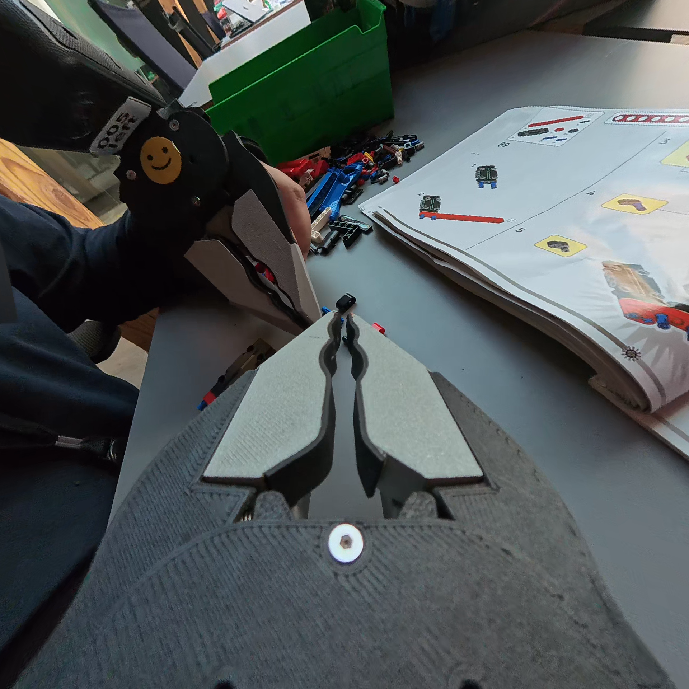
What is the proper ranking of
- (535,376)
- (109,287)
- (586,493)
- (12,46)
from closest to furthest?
(12,46), (586,493), (535,376), (109,287)

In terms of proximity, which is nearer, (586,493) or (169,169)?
(586,493)

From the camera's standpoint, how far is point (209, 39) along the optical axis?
13.124 feet

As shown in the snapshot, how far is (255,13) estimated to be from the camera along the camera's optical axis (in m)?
2.06

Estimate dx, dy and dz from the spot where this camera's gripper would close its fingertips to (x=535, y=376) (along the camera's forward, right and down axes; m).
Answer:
(0.002, 0.102, 0.031)

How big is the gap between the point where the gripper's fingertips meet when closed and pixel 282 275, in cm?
6.0

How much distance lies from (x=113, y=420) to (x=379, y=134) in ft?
1.48

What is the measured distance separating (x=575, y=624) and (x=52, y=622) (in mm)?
286

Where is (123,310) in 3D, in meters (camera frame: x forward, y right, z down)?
(0.360, -0.275, -0.043)

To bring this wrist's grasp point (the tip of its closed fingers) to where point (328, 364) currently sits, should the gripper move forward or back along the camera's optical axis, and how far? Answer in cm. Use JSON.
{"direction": "back", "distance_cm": 4.2}

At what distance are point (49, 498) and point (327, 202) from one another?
1.137ft

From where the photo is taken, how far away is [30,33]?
0.09 m

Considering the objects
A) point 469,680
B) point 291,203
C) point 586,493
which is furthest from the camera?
point 291,203

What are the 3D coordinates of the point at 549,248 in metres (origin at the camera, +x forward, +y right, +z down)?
(0.167, 0.118, -0.056)

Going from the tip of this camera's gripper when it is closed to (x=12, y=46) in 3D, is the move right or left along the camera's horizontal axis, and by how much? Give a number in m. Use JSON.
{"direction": "left", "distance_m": 0.106}

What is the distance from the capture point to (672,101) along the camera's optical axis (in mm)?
228

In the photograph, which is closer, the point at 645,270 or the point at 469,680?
the point at 469,680

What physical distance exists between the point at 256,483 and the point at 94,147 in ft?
0.62

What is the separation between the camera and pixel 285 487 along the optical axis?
6.6 centimetres

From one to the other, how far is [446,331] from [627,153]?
177 mm

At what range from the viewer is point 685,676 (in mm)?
90

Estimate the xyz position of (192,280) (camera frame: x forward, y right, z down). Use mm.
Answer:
(192, -101, -43)

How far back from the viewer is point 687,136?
0.18m

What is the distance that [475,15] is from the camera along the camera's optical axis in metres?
0.41

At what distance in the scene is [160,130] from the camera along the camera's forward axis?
0.555ft

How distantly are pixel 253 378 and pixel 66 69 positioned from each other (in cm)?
12.8

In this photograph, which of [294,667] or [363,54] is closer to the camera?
[294,667]
